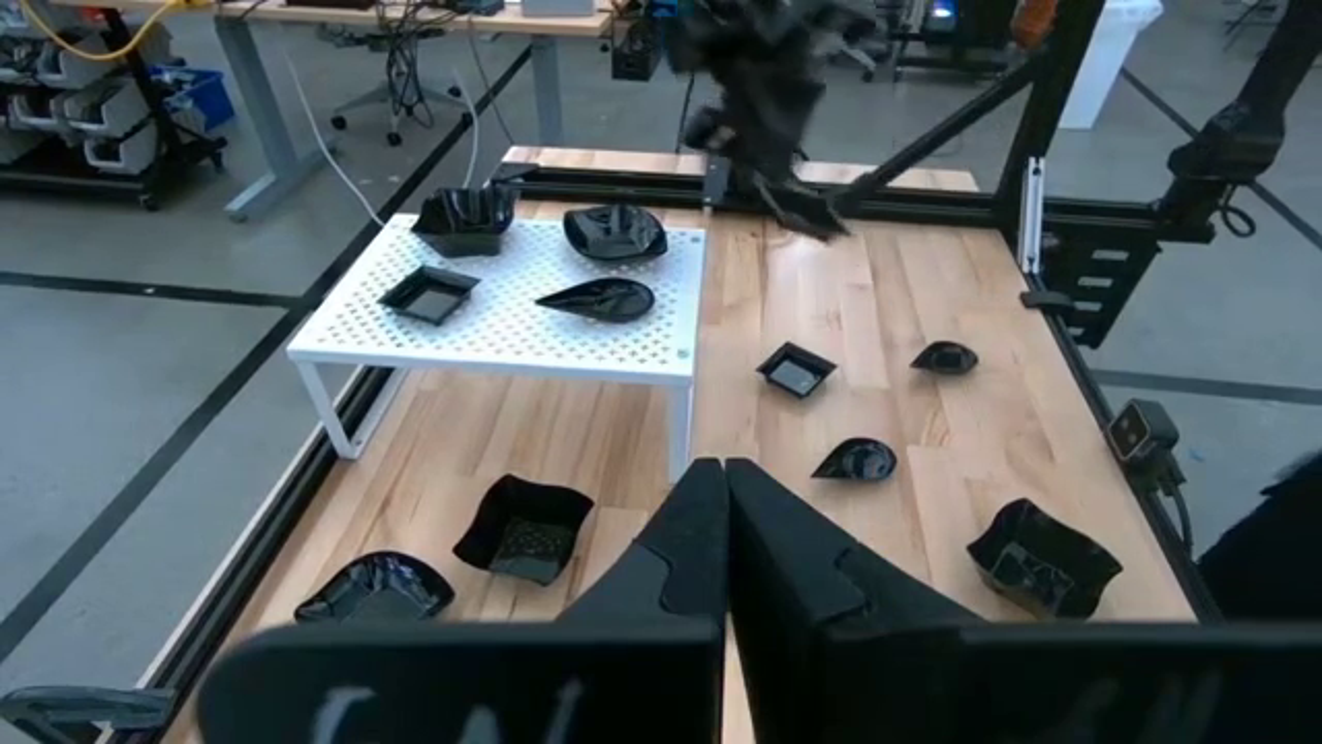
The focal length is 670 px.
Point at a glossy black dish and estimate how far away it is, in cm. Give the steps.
Pixel: (521, 536)
Opposite edges: (477, 508), (572, 548)
Apparent size = √((572 - 477)² + (548 - 508)²) = 103 px
Physical size ≈ 8.3 cm
Distance from the camera = focal length · physical size / apparent size = 670 · 8.3 / 103 = 54.0 cm
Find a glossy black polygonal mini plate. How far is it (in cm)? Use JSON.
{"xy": [1044, 565], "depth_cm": 50.7}
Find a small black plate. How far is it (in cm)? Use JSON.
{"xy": [428, 296], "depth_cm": 55.1}
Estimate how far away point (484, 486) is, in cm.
59.2
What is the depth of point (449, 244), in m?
0.601
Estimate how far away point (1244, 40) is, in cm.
433.3
